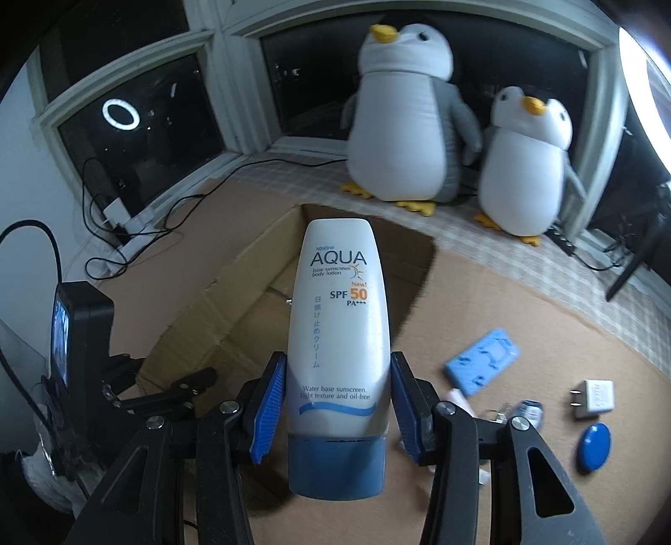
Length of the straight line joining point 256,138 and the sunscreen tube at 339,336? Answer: Measured in 3D, the distance from point 256,138 to the sunscreen tube at 339,336 is 0.627 m.
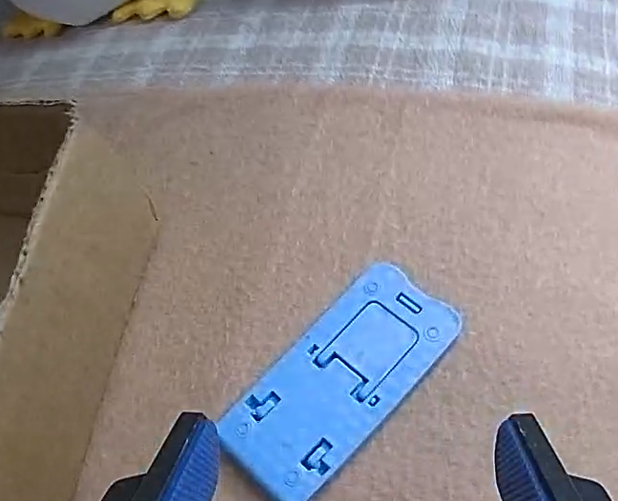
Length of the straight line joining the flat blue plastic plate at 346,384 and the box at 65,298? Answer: Measured in 3D, the distance from the flat blue plastic plate at 346,384 to the box at 65,298 is 0.086 m.
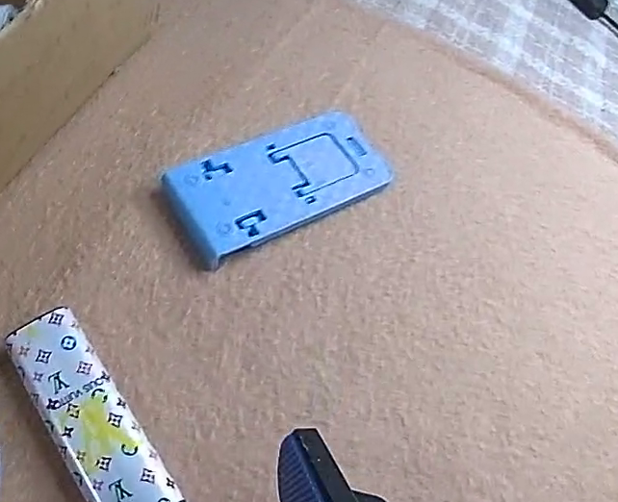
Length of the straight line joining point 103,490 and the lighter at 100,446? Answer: Measured in 3D, the distance from point 103,490 to the lighter at 100,446 is 0.012 m.
